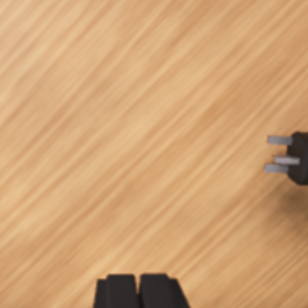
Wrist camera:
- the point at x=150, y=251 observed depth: 467 millimeters.
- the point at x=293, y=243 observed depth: 479 millimeters.
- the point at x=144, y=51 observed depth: 429 millimeters.
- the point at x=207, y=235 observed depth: 469 millimeters.
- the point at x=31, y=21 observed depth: 414 millimeters.
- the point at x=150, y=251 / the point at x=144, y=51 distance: 161 millimeters.
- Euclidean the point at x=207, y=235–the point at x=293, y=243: 71 millimeters.
